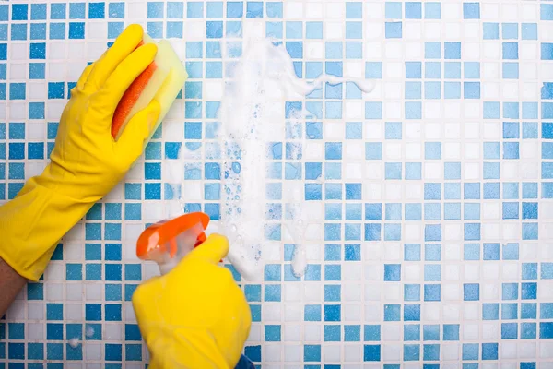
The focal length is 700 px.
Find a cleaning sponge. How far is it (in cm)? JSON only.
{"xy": [151, 87], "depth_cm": 78.6}
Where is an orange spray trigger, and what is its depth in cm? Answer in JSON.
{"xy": [171, 239], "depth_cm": 74.0}
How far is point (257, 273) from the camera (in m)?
0.827
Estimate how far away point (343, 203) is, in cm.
82.6
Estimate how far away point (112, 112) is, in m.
0.774
